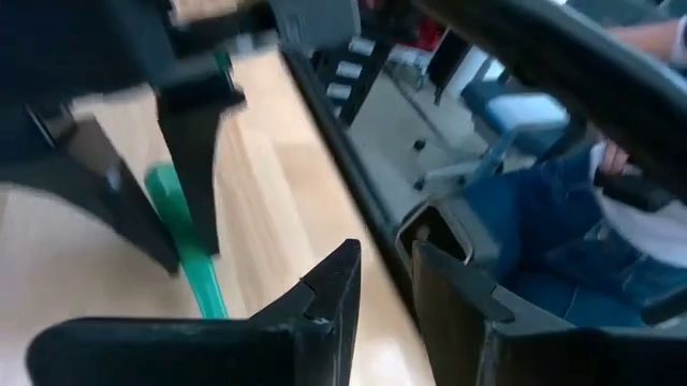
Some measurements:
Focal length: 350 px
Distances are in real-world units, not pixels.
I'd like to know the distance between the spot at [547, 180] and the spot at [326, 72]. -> 44.9 centimetres.
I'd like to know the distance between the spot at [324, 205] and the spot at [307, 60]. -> 21.2 centimetres.
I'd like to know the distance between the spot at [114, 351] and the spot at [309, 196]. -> 20.5 centimetres.
